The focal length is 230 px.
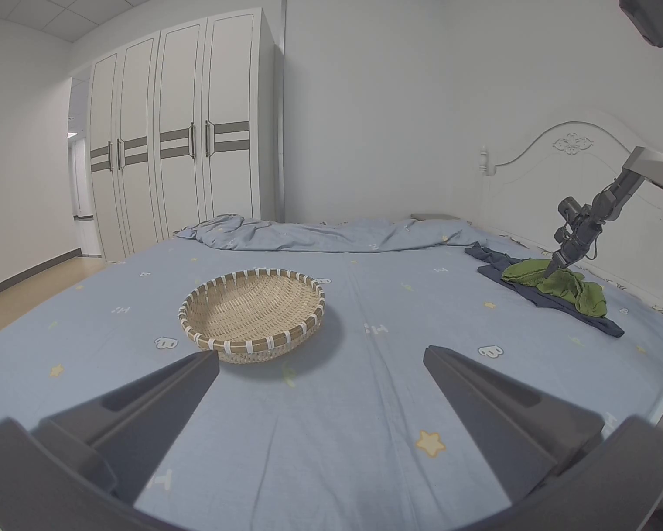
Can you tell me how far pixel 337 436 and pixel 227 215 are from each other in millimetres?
1190

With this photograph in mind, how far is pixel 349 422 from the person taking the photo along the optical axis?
26.0 cm

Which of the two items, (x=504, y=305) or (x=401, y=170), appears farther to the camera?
(x=401, y=170)

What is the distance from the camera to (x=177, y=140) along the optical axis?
1169 mm

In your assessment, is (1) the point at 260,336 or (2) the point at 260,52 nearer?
(1) the point at 260,336

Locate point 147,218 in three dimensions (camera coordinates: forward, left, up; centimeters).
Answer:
(134.8, 137.3, 32.8)

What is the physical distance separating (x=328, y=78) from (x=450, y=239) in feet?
5.267

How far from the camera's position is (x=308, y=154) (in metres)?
1.726

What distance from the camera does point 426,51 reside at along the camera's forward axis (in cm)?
138.5

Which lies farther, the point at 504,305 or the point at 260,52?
the point at 260,52

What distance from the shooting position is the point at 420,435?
0.238 metres

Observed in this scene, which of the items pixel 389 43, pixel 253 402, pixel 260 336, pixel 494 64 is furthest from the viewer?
pixel 389 43

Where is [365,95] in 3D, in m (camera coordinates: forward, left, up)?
(1.560, -0.298, 1.399)

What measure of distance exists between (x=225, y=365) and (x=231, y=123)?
1414 millimetres

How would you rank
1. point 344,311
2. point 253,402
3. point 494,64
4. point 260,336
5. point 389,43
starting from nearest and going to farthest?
1. point 253,402
2. point 260,336
3. point 344,311
4. point 494,64
5. point 389,43

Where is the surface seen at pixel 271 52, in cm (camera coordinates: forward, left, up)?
(126.9, 45.8, 166.0)

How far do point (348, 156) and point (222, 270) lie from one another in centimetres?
148.9

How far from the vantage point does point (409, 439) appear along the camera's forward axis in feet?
0.767

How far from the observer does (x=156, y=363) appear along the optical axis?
0.308 m

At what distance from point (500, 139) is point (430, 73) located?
976 mm

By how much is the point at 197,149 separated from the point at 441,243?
1552mm

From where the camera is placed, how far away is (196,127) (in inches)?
45.35

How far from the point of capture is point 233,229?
102.9 cm
